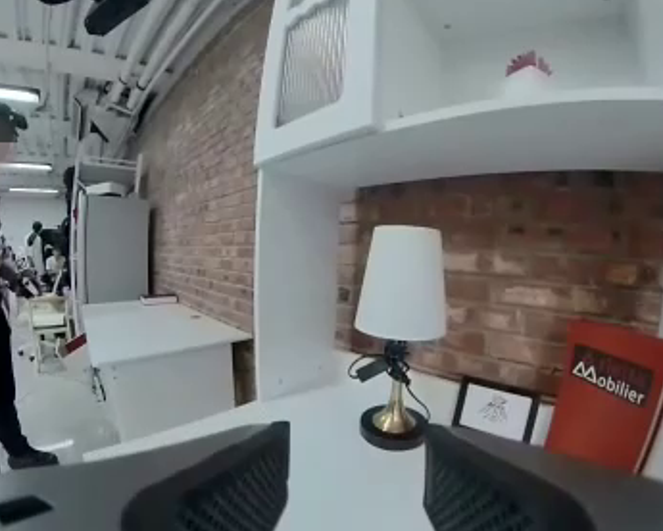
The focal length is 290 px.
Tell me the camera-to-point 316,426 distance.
51.9 centimeters
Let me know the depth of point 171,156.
205.8 centimeters
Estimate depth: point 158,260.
225.0 centimeters
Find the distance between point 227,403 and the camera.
115.1 centimeters
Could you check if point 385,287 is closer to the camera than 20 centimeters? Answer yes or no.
no
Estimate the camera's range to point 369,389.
64.8 centimeters
